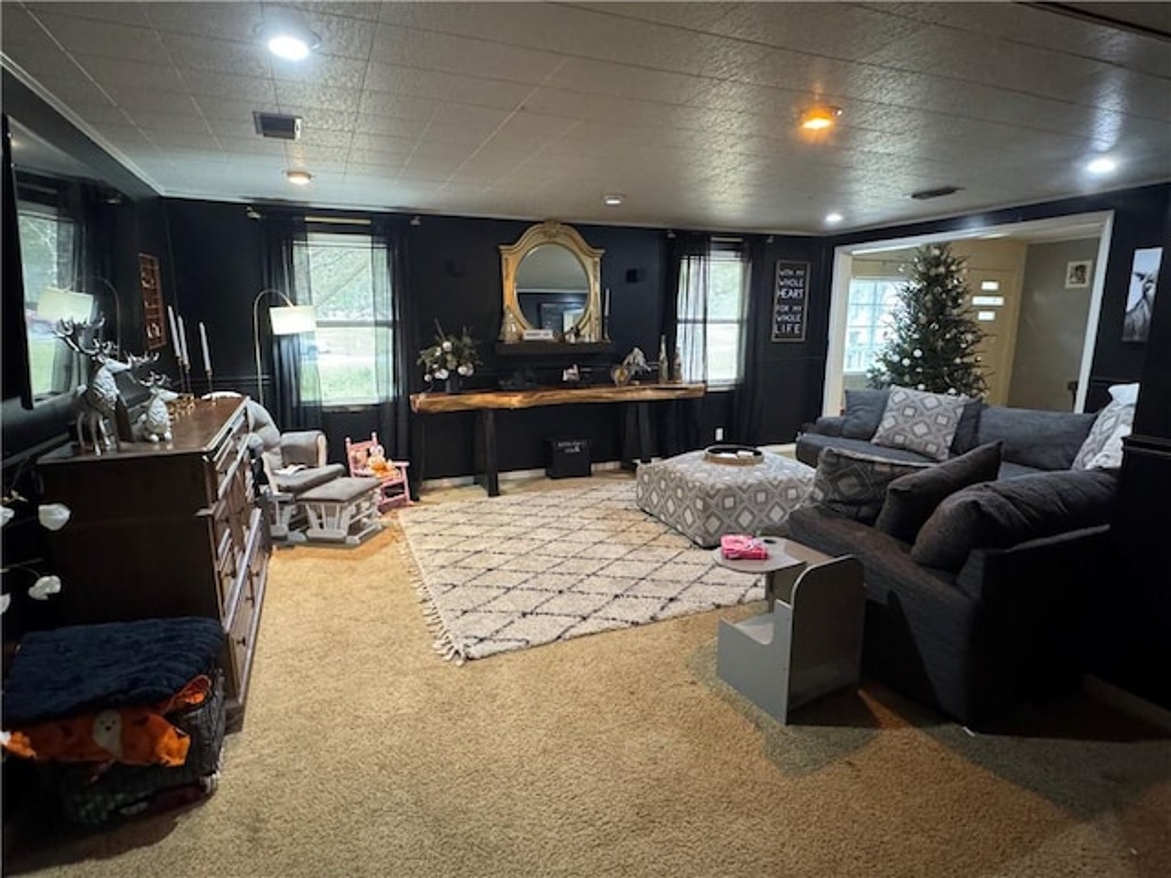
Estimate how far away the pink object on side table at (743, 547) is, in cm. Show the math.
Endpoints: (719, 547), (767, 547)
Actual size ~ 19.2 cm
Apparent size = 767 - 719 = 48 px
Focal length ~ 630 px
Depth = focal length * actual size / apparent size = 630 * 19.2 / 48 = 252.0 cm
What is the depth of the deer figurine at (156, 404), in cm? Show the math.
Endpoints: (161, 374), (151, 443)
Actual size ~ 25.0 cm
Apparent size = sqrt((161 - 151)**2 + (443 - 374)**2) = 70 px
Depth = focal length * actual size / apparent size = 630 * 25.0 / 70 = 225.0 cm
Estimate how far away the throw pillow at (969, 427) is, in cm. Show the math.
Endpoints: (977, 400), (961, 454)
Actual size ~ 41.2 cm
Apparent size = sqrt((977 - 961)**2 + (454 - 400)**2) = 56 px
Depth = focal length * actual size / apparent size = 630 * 41.2 / 56 = 463.5 cm
